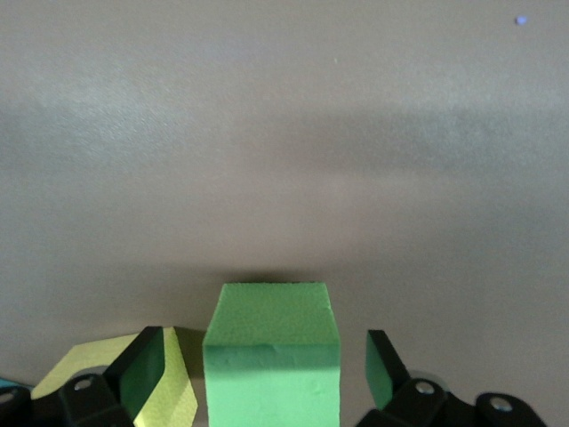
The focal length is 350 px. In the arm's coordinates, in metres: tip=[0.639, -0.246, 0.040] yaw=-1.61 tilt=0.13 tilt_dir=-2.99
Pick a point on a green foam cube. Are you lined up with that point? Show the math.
Green foam cube: at (271, 342)
Where the gripper would land: (265, 347)
Gap right in the image ≈ 0.004 m
Gap up in the image ≈ 0.010 m
Image right, in the arm's axes = (cos(yaw), sin(yaw)) = (cos(-1.61), sin(-1.61)) = (-0.039, -0.999)
Image up, in the arm's axes = (-sin(yaw), cos(yaw)) = (0.999, -0.039)
Move = gap right × image right + gap up × image up = 0.004 × (-0.039, -0.999) + 0.010 × (0.999, -0.039) = (0.010, -0.004) m
Goal = tip + move = (0.639, -0.246) + (0.010, -0.004) = (0.649, -0.250) m
Length of the move = √(0.010² + (-0.004)²) = 0.011 m
Lined up (within 0.02 m)? 0.011 < 0.02, so yes
